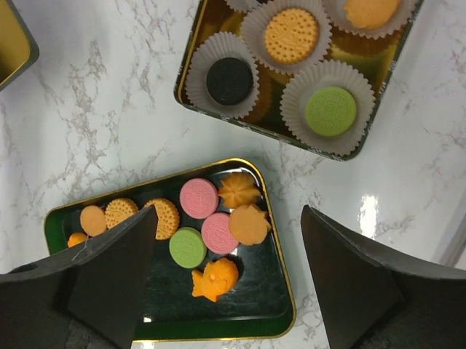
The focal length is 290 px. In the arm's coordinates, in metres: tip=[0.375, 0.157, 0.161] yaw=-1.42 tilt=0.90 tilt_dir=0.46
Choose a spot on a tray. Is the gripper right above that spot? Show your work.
Tray: at (259, 310)
Spot straight below the gripper: (281, 191)
Offset right in the picture ≈ -0.023 m
Offset up in the picture ≈ -0.128 m
Picture right, in the arm's axes = (cos(yaw), sin(yaw)) = (cos(-1.42), sin(-1.42)) = (0.150, -0.989)
Picture up, in the arm's axes = (-sin(yaw), cos(yaw)) = (0.989, 0.150)
Move = offset right × picture right + offset up × picture up = -0.023 × (0.150, -0.989) + (-0.128) × (0.989, 0.150) = (-0.130, 0.004) m
New position = tip + move = (0.375, 0.157) + (-0.130, 0.004) = (0.245, 0.161) m
Distance to move = √((-0.130)² + 0.004²) = 0.130 m
Lined up (within 0.02 m)? 0.130 ≥ 0.02, so no
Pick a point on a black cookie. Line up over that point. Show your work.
Black cookie: at (228, 81)
Spot straight below the gripper: (281, 191)
Offset right in the picture ≈ -0.047 m
Offset up in the picture ≈ 0.109 m
Picture right, in the arm's axes = (cos(yaw), sin(yaw)) = (cos(-1.42), sin(-1.42)) = (0.150, -0.989)
Picture up, in the arm's axes = (-sin(yaw), cos(yaw)) = (0.989, 0.150)
Move = offset right × picture right + offset up × picture up = -0.047 × (0.150, -0.989) + 0.109 × (0.989, 0.150) = (0.101, 0.063) m
New position = tip + move = (0.375, 0.157) + (0.101, 0.063) = (0.476, 0.220) m
Distance to move = √(0.101² + 0.063²) = 0.119 m
Already lined up (within 0.02 m)? 0.119 ≥ 0.02, so no
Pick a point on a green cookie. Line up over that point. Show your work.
Green cookie: at (330, 108)
Spot straight below the gripper: (281, 191)
Offset right in the picture ≈ 0.048 m
Offset up in the picture ≈ 0.077 m
Picture right, in the arm's axes = (cos(yaw), sin(yaw)) = (cos(-1.42), sin(-1.42)) = (0.150, -0.989)
Picture up, in the arm's axes = (-sin(yaw), cos(yaw)) = (0.989, 0.150)
Move = offset right × picture right + offset up × picture up = 0.048 × (0.150, -0.989) + 0.077 × (0.989, 0.150) = (0.083, -0.036) m
New position = tip + move = (0.375, 0.157) + (0.083, -0.036) = (0.458, 0.121) m
Distance to move = √(0.083² + (-0.036)²) = 0.090 m
Already lined up (within 0.02 m)? 0.090 ≥ 0.02, so no
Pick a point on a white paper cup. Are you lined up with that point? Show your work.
White paper cup: at (222, 45)
Spot straight below the gripper: (281, 191)
Offset right in the picture ≈ -0.050 m
Offset up in the picture ≈ 0.142 m
Picture right, in the arm's axes = (cos(yaw), sin(yaw)) = (cos(-1.42), sin(-1.42)) = (0.150, -0.989)
Picture up, in the arm's axes = (-sin(yaw), cos(yaw)) = (0.989, 0.150)
Move = offset right × picture right + offset up × picture up = -0.050 × (0.150, -0.989) + 0.142 × (0.989, 0.150) = (0.133, 0.071) m
New position = tip + move = (0.375, 0.157) + (0.133, 0.071) = (0.508, 0.228) m
Distance to move = √(0.133² + 0.071²) = 0.151 m
Lined up (within 0.02 m)? 0.151 ≥ 0.02, so no
